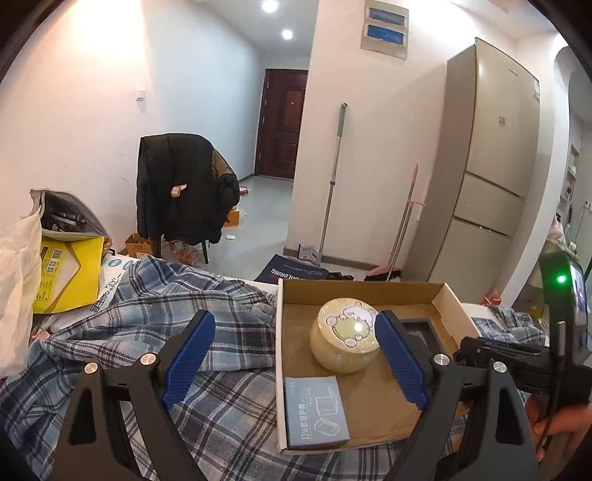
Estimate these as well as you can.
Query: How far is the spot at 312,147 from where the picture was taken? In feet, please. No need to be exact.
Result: 5
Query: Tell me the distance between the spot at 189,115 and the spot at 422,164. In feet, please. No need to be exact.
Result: 7
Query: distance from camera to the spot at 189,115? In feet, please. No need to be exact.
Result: 6
